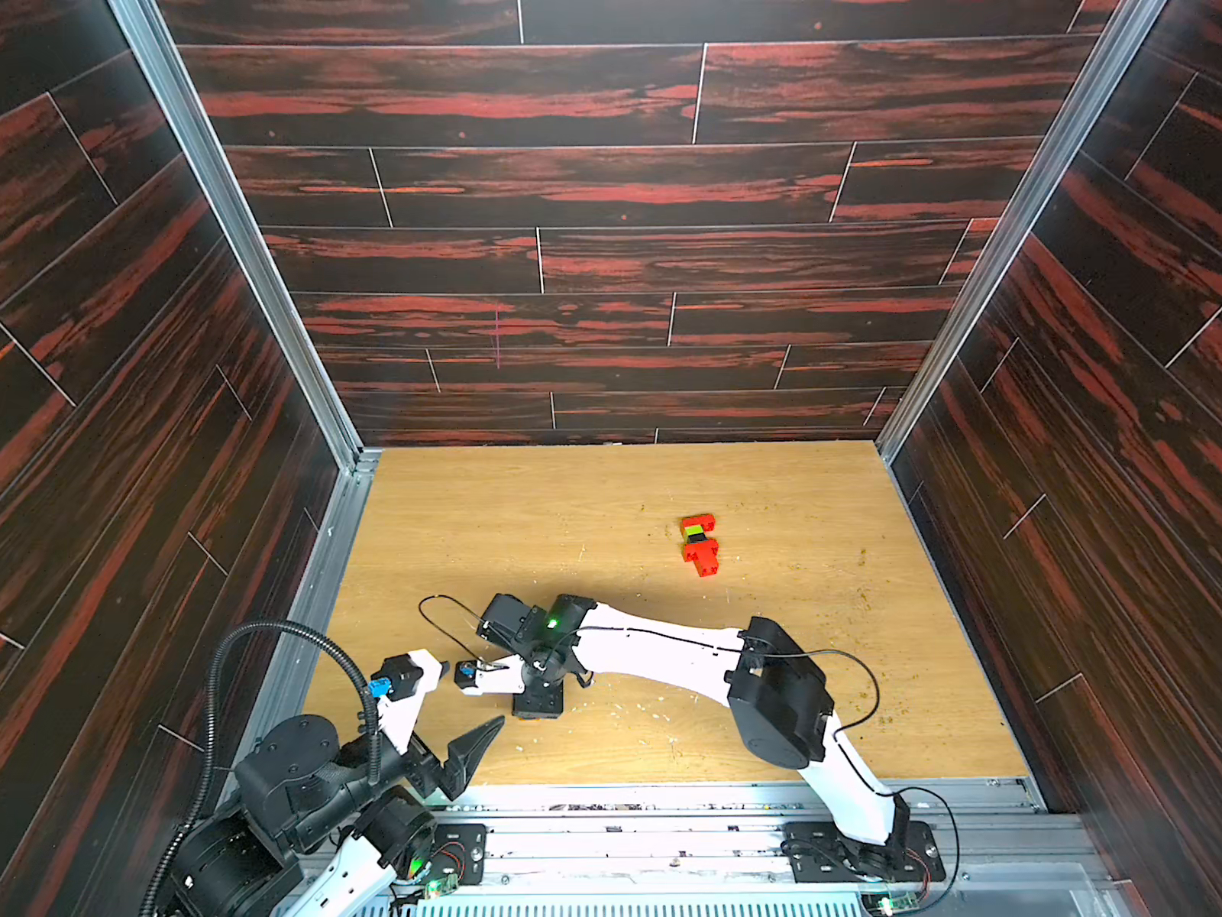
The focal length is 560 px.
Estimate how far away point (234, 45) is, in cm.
70.4
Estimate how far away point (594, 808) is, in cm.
80.9
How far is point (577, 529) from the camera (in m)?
1.111
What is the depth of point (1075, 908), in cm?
71.9
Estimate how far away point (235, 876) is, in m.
0.430
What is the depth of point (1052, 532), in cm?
80.2
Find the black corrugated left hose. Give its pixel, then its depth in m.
(321, 645), 0.477 m
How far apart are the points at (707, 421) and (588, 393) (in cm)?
27.0
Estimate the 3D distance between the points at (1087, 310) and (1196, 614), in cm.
40.2
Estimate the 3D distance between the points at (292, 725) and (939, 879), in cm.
80.6
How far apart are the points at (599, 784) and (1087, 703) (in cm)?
67.5
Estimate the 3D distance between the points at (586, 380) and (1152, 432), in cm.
82.2
